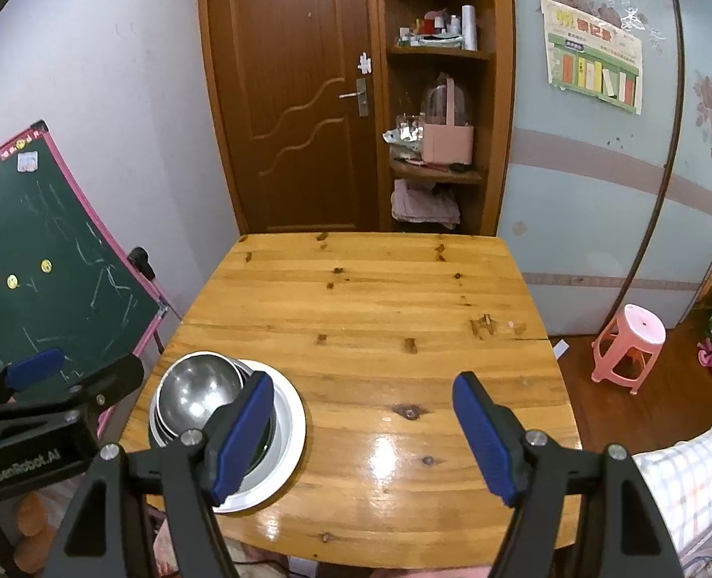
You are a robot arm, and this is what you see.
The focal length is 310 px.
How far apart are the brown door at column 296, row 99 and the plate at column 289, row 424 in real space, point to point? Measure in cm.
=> It comes to 147 centimetres.
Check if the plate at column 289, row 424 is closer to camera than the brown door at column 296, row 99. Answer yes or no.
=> yes
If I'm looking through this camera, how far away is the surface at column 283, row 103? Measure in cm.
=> About 131 centimetres from the camera.
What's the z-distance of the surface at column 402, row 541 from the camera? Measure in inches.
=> Roughly 9 inches.
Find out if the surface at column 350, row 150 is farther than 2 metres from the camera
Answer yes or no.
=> no
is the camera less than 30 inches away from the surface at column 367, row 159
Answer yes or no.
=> no
